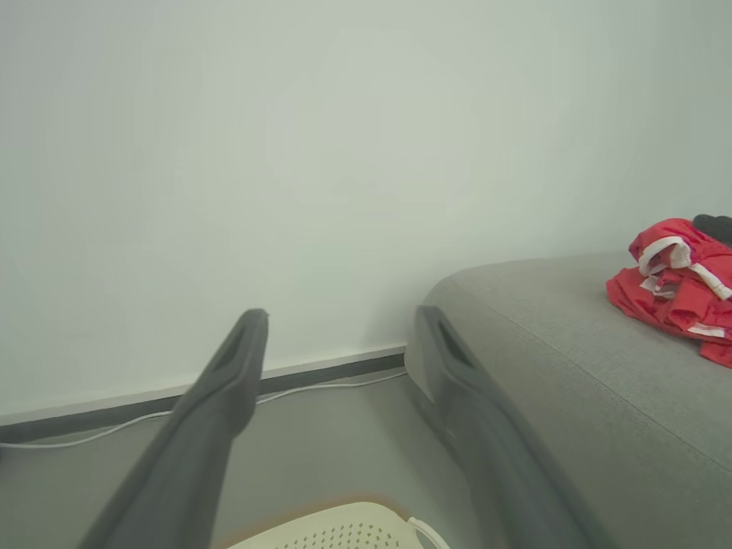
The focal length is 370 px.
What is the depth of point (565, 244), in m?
1.024
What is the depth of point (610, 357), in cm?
49.1
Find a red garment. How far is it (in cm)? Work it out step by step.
Pixel: (695, 290)
Opposite edges: (676, 334), (729, 248)
Apparent size = sqrt((729 - 676)^2 + (334 - 248)^2) = 101 px
Actual size ≈ 13.3 cm
Depth = focal length * actual size / apparent size = 370 * 13.3 / 101 = 48.7 cm
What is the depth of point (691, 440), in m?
0.386
